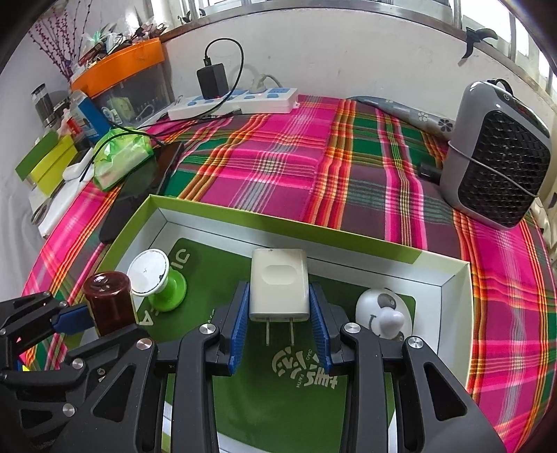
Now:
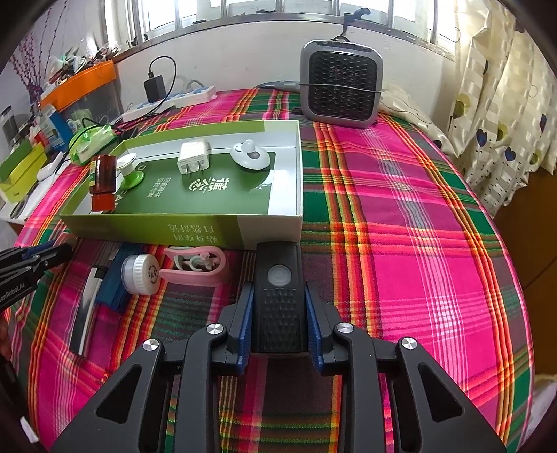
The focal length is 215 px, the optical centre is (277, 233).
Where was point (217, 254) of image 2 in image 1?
out of view
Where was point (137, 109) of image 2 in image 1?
[188, 106]
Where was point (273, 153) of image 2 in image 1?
[412, 301]
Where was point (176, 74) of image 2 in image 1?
[243, 63]
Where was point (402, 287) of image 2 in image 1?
out of view
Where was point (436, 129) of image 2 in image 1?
[544, 215]
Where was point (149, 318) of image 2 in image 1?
out of view
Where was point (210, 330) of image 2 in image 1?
on the gripper
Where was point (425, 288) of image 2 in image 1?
out of view
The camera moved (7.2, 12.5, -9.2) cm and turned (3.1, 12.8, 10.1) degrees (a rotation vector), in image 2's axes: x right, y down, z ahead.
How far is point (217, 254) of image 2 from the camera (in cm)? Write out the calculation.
Same point in image 1: out of view, so can't triangulate
Depth ≈ 12.7 cm
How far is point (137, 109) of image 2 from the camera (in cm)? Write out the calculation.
Same point in image 1: (188, 106)
Lens distortion: too large to triangulate
Depth ≈ 38.6 cm
